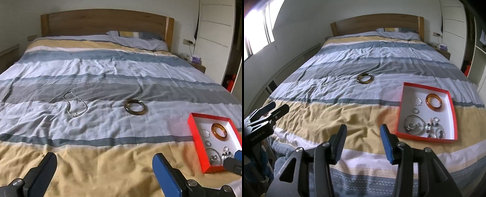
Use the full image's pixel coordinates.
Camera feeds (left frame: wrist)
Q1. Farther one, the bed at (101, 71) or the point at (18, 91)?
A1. the bed at (101, 71)

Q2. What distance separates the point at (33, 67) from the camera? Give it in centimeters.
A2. 80.2 centimeters

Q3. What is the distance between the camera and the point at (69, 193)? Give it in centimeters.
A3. 20.0 centimeters

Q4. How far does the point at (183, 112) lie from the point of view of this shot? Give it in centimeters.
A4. 48.2 centimeters

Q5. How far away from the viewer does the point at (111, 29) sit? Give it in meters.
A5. 1.701 meters

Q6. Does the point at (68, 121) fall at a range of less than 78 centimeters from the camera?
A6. yes

